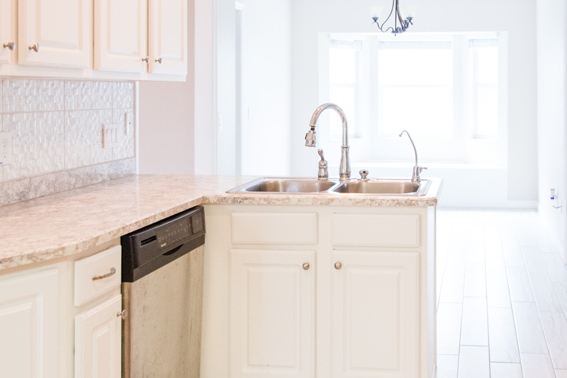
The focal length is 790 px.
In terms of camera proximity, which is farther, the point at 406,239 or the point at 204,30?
the point at 204,30

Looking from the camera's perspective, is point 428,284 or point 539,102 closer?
point 428,284

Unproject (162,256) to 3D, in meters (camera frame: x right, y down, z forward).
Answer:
(-0.39, 0.22, 2.56)

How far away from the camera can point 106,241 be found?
2.21m

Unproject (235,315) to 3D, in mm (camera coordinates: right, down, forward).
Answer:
(-182, 483, 3033)

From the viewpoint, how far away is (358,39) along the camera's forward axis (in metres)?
9.98

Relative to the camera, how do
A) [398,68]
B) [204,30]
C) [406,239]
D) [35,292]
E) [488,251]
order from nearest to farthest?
[35,292] → [406,239] → [204,30] → [488,251] → [398,68]

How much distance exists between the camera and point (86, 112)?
10.8 feet

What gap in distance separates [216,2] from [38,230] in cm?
336

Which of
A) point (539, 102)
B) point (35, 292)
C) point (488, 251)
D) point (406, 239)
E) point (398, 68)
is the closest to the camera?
point (35, 292)

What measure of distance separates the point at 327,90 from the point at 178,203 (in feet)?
22.9

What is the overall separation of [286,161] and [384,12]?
209 centimetres

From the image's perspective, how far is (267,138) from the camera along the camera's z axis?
830 centimetres

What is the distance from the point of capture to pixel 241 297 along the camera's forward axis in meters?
3.02

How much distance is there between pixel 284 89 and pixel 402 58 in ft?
6.06

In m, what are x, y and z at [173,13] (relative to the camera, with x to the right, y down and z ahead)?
(-0.47, -0.76, 3.34)

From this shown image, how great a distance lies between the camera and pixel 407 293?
290 centimetres

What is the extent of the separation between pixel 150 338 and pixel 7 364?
669 millimetres

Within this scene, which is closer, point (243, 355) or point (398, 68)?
point (243, 355)

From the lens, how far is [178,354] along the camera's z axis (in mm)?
2792

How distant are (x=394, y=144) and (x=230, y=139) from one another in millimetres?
4891

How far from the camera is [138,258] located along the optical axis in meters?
2.38

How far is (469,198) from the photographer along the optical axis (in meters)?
9.12
